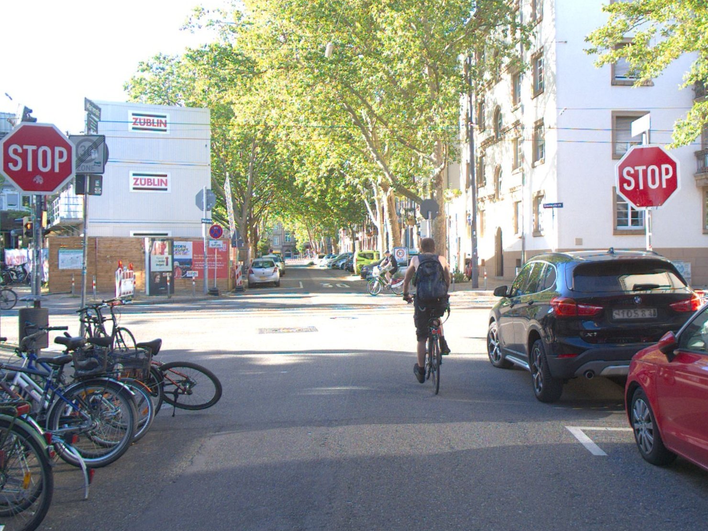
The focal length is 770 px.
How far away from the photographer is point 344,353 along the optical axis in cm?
1288

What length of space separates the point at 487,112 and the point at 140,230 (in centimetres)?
2063

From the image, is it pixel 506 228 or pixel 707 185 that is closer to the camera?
pixel 707 185

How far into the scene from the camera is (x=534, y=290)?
31.2 ft

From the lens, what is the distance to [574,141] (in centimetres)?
3352

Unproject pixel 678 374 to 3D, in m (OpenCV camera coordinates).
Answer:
(2.31, 0.74, 5.39)

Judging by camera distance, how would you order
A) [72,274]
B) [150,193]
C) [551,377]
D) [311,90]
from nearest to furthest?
[551,377], [311,90], [72,274], [150,193]

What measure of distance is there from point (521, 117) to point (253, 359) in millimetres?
28694

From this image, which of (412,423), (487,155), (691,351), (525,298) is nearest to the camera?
(691,351)

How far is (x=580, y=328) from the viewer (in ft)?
26.5

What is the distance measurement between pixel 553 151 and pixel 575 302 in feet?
88.7

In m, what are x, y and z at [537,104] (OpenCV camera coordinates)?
(8.68, -7.26, 35.95)

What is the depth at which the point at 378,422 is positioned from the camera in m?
7.30

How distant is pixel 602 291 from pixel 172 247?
92.9ft

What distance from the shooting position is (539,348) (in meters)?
8.97

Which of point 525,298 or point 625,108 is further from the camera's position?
point 625,108

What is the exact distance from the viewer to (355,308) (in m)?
25.2

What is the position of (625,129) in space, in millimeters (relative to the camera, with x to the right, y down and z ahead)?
(12145, -5813, 33938)

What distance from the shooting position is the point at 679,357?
5.37 m

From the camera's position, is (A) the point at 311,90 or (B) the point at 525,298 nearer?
(B) the point at 525,298

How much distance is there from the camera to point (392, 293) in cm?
3456

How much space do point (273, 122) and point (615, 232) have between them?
65.8 feet

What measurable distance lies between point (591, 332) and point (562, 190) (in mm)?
26600
